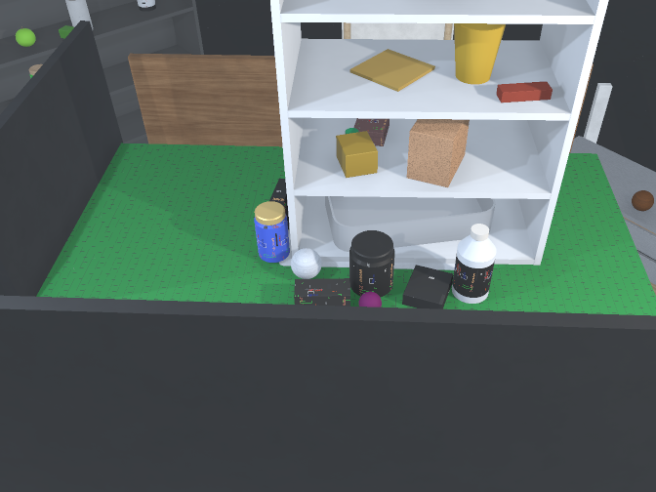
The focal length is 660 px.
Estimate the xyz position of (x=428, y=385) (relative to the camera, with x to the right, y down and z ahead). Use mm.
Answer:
(118, 163, 771)

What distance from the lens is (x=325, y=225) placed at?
1.314 metres

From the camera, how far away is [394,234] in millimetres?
1238

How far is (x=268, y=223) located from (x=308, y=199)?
21.2cm

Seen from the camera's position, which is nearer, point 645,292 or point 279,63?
point 279,63

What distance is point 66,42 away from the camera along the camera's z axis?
131.9 centimetres

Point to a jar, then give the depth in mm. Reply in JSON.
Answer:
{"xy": [371, 263], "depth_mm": 1119}

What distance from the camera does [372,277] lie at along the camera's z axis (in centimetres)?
113.8

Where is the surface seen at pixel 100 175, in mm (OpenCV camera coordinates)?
(-501, -156, 1468)

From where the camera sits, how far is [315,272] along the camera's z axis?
119.5 centimetres

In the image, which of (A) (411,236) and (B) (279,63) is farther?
(A) (411,236)

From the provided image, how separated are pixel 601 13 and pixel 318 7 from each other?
399 millimetres

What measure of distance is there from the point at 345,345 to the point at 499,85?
1.805 ft

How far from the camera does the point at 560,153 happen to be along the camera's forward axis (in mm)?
1068

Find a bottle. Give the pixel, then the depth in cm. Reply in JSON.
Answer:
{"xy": [473, 266], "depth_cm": 110.4}

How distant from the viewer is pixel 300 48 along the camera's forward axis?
1207mm

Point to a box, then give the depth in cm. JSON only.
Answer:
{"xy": [428, 288], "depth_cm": 115.8}

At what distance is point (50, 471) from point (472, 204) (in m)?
0.896

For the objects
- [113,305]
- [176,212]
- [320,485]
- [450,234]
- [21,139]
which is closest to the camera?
[113,305]

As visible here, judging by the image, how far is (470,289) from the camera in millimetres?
1142
